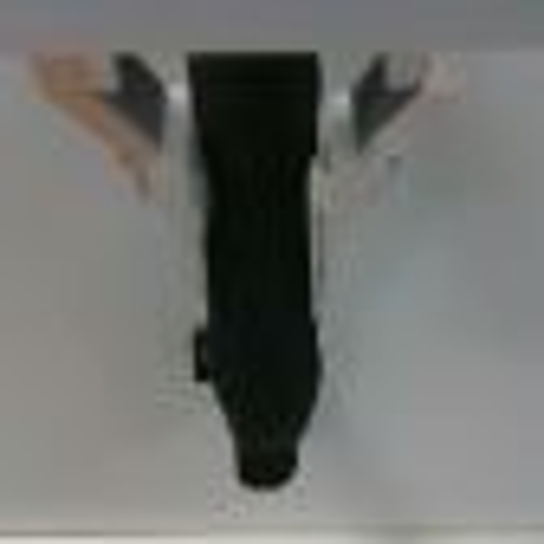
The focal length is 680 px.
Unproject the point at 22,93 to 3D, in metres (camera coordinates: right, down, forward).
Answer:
(-0.078, -0.055, 0.211)

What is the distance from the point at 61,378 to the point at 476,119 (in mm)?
176

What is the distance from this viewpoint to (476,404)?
26.8 cm

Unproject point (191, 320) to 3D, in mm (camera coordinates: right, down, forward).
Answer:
(-32, 17, 249)

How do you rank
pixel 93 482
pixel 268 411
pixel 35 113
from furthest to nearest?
pixel 93 482 → pixel 35 113 → pixel 268 411

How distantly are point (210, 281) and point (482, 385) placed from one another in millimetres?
141

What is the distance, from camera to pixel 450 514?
0.974ft

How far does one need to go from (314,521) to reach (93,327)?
131 millimetres

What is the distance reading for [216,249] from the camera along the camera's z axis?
169 millimetres

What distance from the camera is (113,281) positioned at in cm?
24.1

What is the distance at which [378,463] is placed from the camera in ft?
0.93

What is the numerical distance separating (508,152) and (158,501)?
7.86 inches

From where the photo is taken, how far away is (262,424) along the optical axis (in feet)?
0.60

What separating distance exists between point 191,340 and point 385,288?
74 millimetres

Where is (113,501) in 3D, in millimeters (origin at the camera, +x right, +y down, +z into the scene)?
(-71, 98, 293)

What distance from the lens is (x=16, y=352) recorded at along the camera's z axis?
0.841 ft

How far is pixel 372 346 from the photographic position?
0.835 ft

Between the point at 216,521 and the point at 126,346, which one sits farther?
the point at 216,521

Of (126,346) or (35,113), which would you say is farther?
(126,346)

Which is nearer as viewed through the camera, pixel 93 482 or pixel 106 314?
pixel 106 314

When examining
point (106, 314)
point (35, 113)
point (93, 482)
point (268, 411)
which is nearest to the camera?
point (268, 411)

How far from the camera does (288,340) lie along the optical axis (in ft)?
0.57

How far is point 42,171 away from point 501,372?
0.18 meters
